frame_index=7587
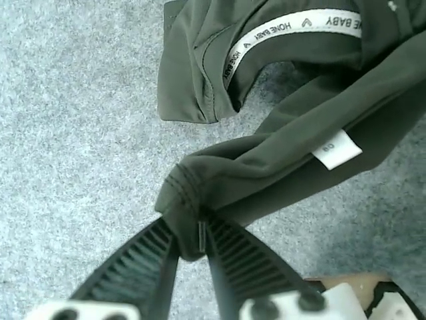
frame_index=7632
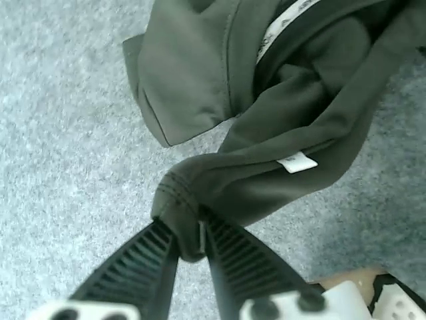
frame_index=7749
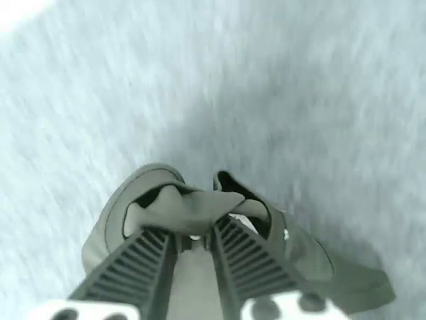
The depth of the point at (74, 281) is 28.4 centimetres.
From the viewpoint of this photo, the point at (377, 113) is 24.7 centimetres away.
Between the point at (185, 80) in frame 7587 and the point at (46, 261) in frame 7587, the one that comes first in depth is the point at (185, 80) in frame 7587.
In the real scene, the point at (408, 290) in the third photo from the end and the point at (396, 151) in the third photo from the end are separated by 10.3 centimetres, point to point.
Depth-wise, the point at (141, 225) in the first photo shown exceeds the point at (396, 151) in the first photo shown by 4.4 centimetres.
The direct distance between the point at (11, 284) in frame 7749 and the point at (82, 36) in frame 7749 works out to 25.5 centimetres.
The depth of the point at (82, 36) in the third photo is 30.1 centimetres.
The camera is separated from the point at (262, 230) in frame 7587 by 23.4 centimetres.
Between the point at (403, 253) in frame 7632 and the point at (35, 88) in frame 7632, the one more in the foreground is the point at (403, 253) in frame 7632.
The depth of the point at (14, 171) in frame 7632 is 27.3 centimetres.
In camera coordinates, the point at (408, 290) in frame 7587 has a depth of 21.9 centimetres.
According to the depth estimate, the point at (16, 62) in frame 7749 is 31.4 centimetres from the camera.
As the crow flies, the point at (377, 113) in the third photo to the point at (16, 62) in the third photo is 35.2 centimetres.
